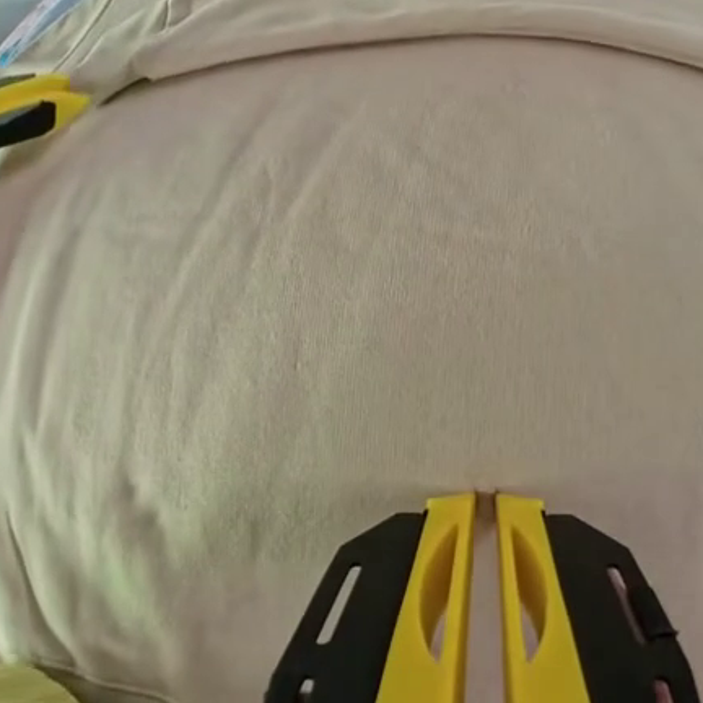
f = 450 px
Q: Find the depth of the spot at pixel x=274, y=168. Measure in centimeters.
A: 22.2
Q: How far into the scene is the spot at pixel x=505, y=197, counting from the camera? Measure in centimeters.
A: 18.5
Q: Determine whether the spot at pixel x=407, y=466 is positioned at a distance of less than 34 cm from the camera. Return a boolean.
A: True
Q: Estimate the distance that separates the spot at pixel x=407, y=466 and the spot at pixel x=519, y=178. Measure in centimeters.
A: 13.0
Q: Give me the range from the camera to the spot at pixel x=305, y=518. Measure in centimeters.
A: 17.4
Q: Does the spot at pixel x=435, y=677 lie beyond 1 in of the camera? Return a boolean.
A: True
